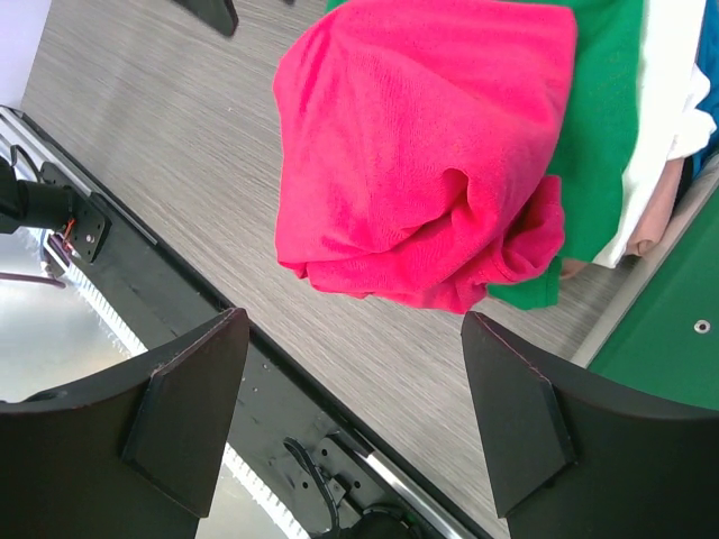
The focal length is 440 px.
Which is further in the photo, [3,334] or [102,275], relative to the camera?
[3,334]

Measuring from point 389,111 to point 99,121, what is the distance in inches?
22.32

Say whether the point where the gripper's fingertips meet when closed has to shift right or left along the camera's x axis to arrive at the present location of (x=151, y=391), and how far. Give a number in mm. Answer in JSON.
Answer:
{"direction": "left", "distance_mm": 37}

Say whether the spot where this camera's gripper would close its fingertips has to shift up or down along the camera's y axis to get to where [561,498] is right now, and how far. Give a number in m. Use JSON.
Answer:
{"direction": "down", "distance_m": 0.023}

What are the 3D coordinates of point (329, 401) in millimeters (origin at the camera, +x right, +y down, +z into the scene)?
(-29, 123, 409)

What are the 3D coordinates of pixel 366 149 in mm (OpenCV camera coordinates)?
(3, -60, 221)

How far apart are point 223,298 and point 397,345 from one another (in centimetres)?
21.1

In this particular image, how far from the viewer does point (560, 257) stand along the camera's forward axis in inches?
9.36

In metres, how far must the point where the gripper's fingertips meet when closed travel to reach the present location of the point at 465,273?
0.069

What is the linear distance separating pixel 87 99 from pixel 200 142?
263 millimetres

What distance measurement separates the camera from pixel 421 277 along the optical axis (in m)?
0.208

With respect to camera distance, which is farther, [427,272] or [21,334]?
[21,334]

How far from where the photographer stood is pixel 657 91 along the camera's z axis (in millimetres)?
220

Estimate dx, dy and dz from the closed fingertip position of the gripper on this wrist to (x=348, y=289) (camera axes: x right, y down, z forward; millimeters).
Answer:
(-4, -6, 105)

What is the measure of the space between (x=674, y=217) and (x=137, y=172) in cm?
56.8

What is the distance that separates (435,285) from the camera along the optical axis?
20.9 centimetres

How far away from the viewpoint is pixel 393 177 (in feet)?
0.664

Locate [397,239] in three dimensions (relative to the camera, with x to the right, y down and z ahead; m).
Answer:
(0.017, -0.014, 0.211)

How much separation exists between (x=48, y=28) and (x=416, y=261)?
803 mm

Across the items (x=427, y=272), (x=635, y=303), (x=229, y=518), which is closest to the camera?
(x=427, y=272)

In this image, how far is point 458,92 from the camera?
18.9 centimetres

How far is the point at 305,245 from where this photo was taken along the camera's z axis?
0.263 m

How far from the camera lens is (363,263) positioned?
24.1cm

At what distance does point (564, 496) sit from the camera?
7.7cm

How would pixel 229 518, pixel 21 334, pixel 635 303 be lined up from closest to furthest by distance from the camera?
pixel 635 303 < pixel 229 518 < pixel 21 334

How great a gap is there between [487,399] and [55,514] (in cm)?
10.0

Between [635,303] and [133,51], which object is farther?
[133,51]
